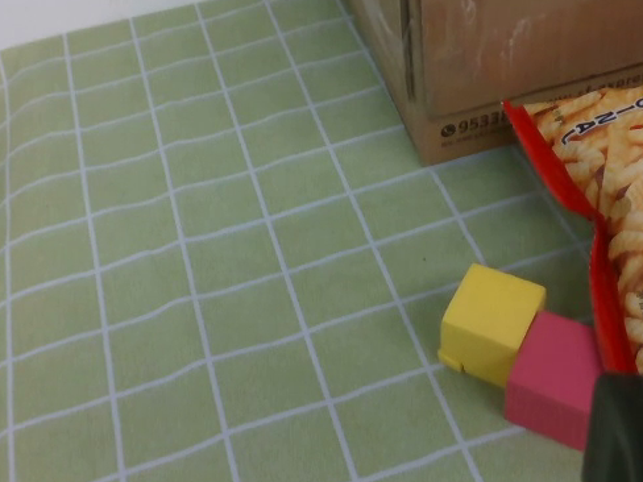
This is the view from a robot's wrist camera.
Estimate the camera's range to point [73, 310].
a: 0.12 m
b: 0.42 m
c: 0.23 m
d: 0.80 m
b
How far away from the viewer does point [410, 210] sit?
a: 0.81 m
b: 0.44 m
b
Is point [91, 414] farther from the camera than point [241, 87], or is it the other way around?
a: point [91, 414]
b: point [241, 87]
b
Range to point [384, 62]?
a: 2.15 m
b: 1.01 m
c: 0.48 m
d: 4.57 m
c
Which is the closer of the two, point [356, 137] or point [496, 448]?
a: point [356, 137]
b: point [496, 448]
b
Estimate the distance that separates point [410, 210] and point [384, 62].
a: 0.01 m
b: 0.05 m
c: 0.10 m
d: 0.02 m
c
